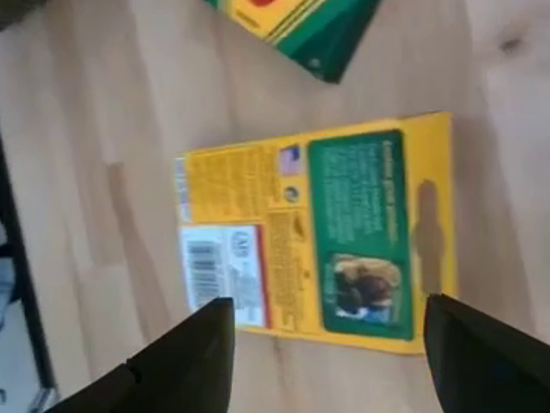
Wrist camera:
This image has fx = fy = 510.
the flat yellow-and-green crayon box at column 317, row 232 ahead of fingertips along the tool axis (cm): 6
